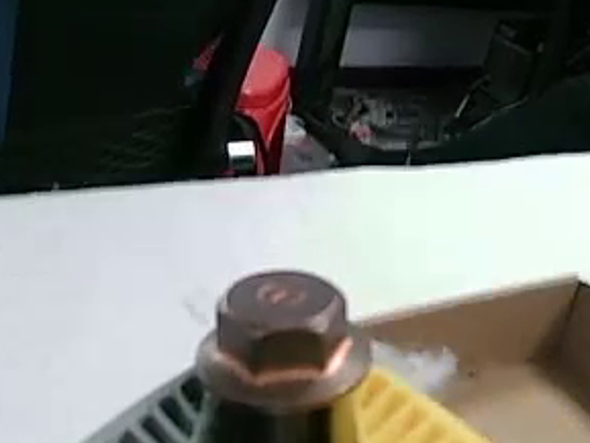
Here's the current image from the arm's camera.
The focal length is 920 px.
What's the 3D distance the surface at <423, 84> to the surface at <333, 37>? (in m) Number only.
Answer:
0.39
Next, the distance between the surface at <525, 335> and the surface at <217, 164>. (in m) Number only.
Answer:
0.47
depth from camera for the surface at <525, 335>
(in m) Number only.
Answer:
0.45
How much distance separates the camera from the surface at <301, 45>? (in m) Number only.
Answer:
2.62
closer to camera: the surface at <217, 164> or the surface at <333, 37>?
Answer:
surface at <217, 164>
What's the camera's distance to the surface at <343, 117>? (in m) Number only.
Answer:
2.54
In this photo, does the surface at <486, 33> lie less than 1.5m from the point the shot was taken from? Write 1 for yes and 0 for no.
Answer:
0
